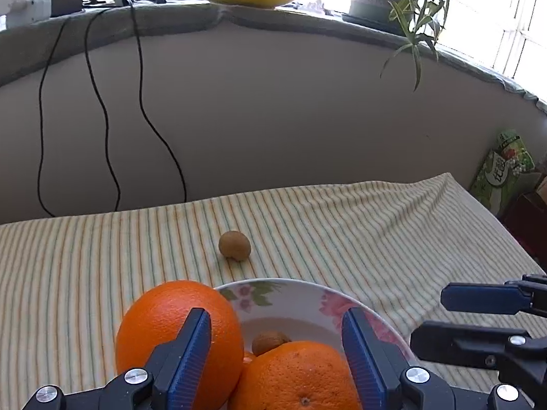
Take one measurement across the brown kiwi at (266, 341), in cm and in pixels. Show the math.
Physical size ≈ 2.3 cm
Endpoints: (251, 348), (284, 333)
Size in the image = √((284 − 251)² + (348 − 333)²) = 36 px
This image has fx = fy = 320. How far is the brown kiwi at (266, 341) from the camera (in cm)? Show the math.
Distance from the camera = focal length × physical size ÷ size in the image = 320 × 2.3 ÷ 36 = 20.4 cm
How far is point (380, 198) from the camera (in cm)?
37.0
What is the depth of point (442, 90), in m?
0.519
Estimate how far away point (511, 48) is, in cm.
129.9
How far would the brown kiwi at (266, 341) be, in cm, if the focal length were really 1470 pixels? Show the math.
Distance from the camera = focal length × physical size ÷ size in the image = 1470 × 2.3 ÷ 36 = 93.9 cm
